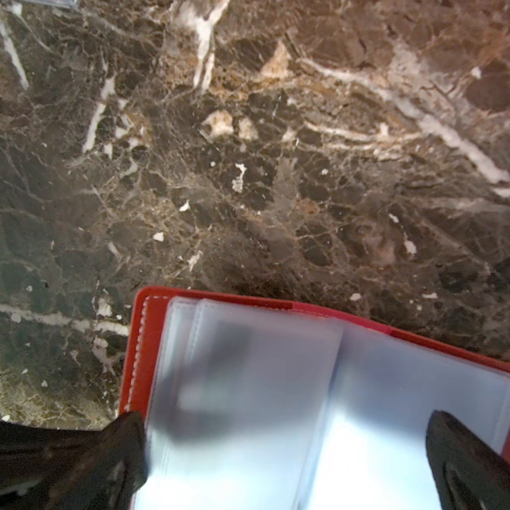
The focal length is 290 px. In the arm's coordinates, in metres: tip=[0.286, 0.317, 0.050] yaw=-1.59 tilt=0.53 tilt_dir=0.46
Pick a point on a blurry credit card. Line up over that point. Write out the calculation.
Blurry credit card: pixel (218, 379)
Going straight down, the gripper lands at: (291, 408)
Error right in the picture: about -0.024 m
Error up in the picture: about 0.012 m
Picture right, in the arm's axes = (cos(yaw), sin(yaw)) = (cos(-1.59), sin(-1.59)) = (-0.019, -1.000)
Picture up, in the arm's axes = (-sin(yaw), cos(yaw)) = (1.000, -0.019)
Move = error right * picture right + error up * picture up = -0.024 * (-0.019, -1.000) + 0.012 * (1.000, -0.019) = (0.012, 0.024) m
Goal = tip + move = (0.286, 0.317) + (0.012, 0.024) = (0.298, 0.341) m
Length of the move = sqrt(0.012^2 + 0.024^2) = 0.027 m
Lined up to begin with (within 0.02 m)? 0.027 >= 0.02, so no
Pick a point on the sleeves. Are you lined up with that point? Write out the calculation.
Sleeves: pixel (386, 388)
Going straight down, the gripper lands at: (291, 408)
Error right in the picture: about 0.034 m
Error up in the picture: about 0.006 m
Picture right, in the arm's axes = (cos(yaw), sin(yaw)) = (cos(-1.59), sin(-1.59)) = (-0.019, -1.000)
Picture up, in the arm's axes = (-sin(yaw), cos(yaw)) = (1.000, -0.019)
Move = error right * picture right + error up * picture up = 0.034 * (-0.019, -1.000) + 0.006 * (1.000, -0.019) = (0.005, -0.034) m
Goal = tip + move = (0.286, 0.317) + (0.005, -0.034) = (0.291, 0.283) m
Length of the move = sqrt(0.005^2 + (-0.034)^2) = 0.034 m
Lined up (within 0.02 m)? 0.034 >= 0.02, so no
